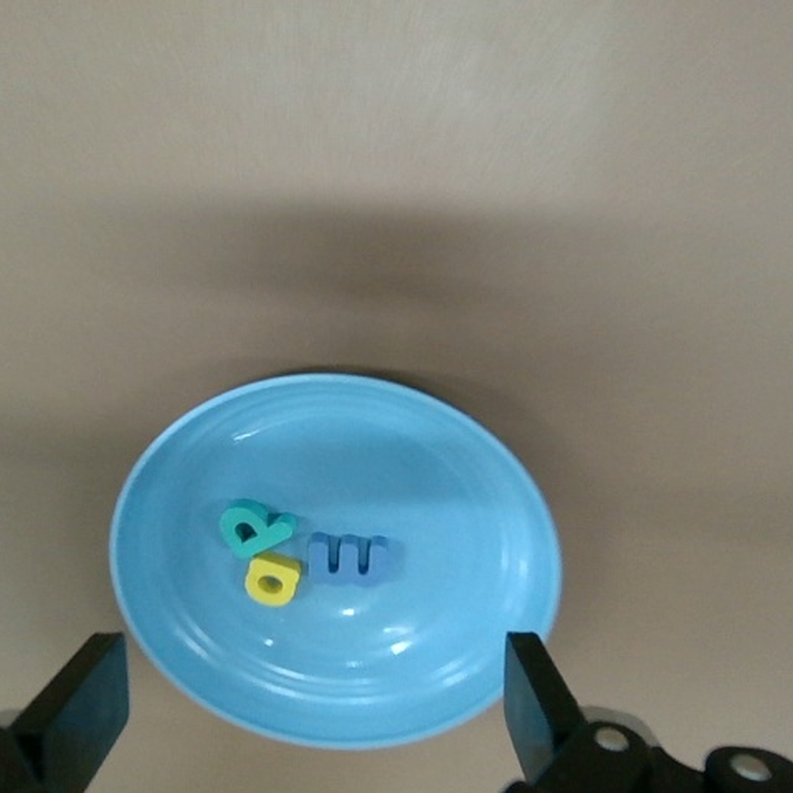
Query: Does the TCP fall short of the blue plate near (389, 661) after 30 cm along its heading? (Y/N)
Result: N.
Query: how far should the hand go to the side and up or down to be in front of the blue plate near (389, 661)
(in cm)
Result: Right 2.5 cm; down 7.9 cm.
